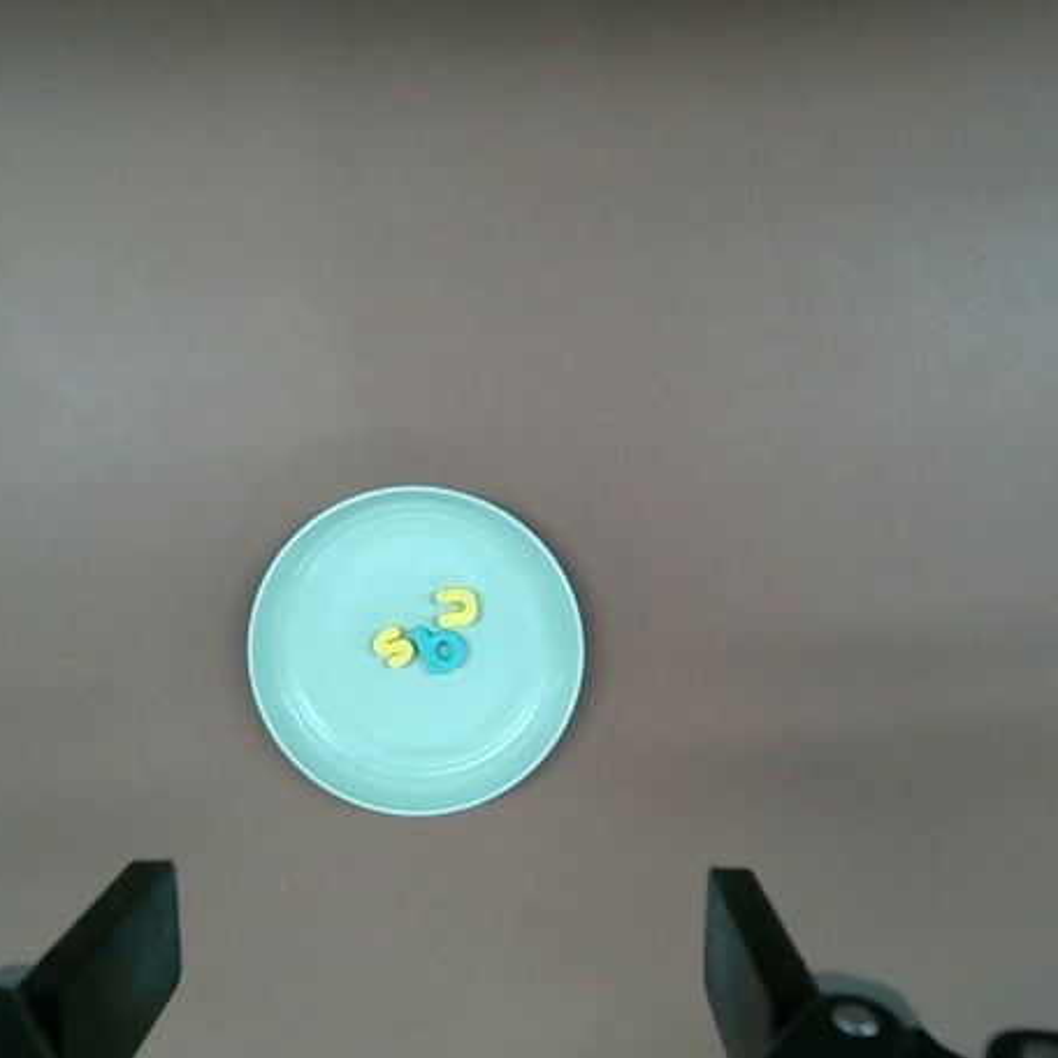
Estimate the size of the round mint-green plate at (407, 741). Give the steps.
Actual size ≈ 19.9 cm
Edges: (249, 651), (583, 651)
Size in the image = 583 - 249 = 334 px
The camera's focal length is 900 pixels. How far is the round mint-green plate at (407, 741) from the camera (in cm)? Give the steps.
Depth = focal length × actual size / size in the image = 900 × 19.9 / 334 = 53.6 cm
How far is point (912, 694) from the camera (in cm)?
56.1
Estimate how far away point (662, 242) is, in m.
0.53
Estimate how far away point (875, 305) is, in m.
0.54
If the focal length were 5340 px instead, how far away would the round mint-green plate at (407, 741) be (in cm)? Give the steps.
Depth = focal length × actual size / size in the image = 5340 × 19.9 / 334 = 318.2 cm
